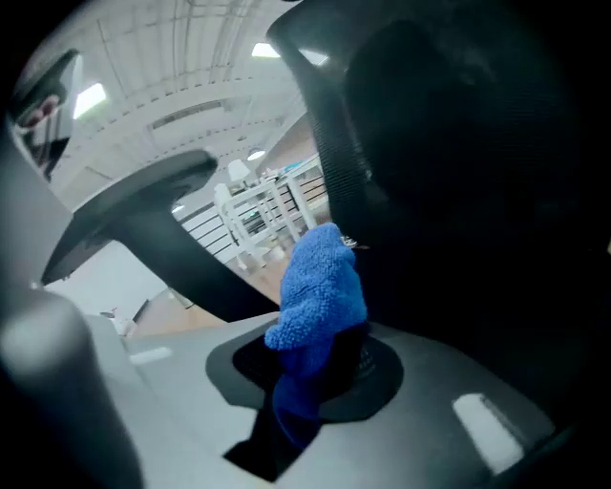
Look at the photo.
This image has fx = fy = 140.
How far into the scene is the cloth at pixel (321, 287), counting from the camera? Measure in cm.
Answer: Around 7.3 centimeters.
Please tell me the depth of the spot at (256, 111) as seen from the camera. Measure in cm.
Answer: Close to 265.4 centimeters.
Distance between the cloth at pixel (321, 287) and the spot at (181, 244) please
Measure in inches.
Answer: About 5.8 inches.
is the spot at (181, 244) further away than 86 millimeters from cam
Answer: yes
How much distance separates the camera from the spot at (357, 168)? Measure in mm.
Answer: Approximately 163 millimeters.
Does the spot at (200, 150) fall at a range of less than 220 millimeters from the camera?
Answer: yes
